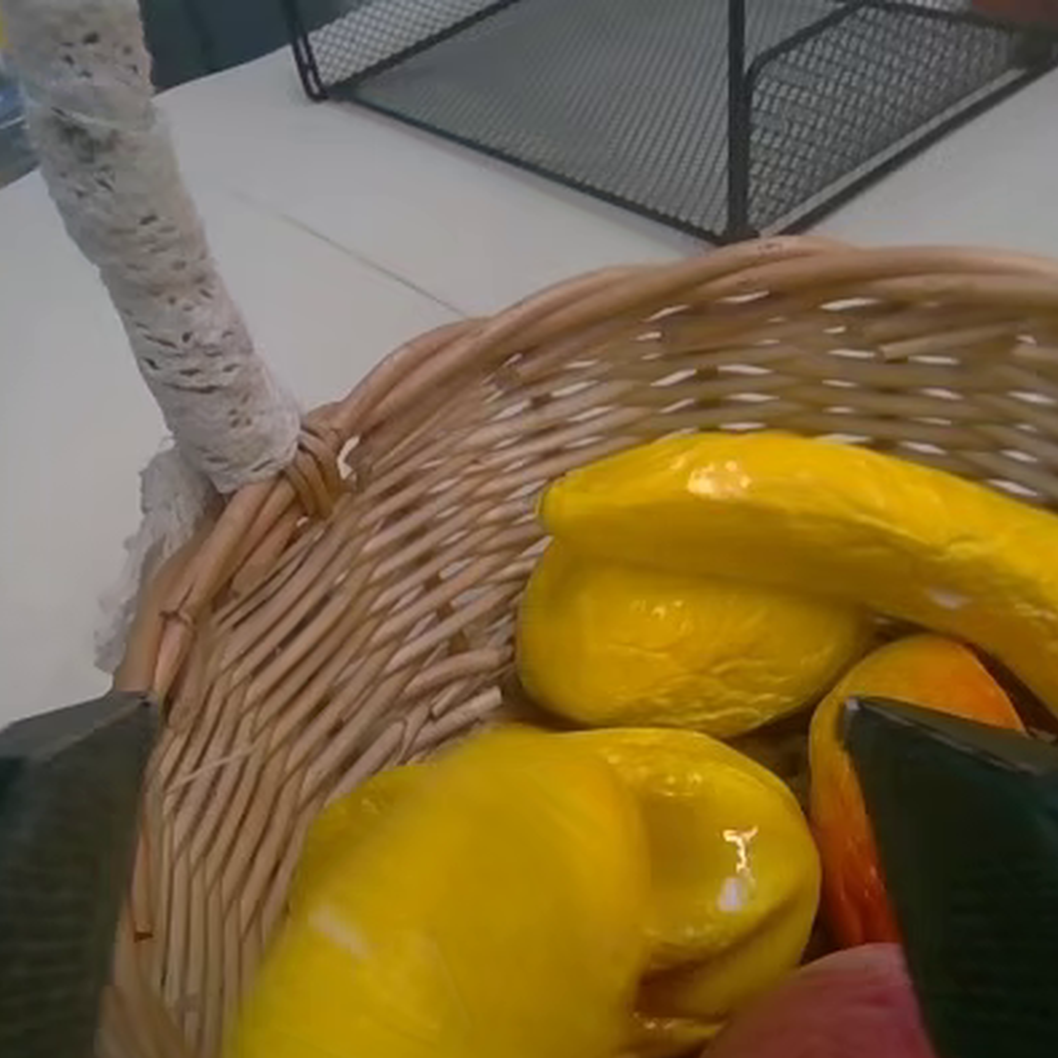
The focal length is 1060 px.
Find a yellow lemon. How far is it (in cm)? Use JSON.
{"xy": [625, 644], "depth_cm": 19.9}
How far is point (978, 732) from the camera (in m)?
0.09
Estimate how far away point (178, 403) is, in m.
0.17
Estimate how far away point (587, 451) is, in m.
0.22
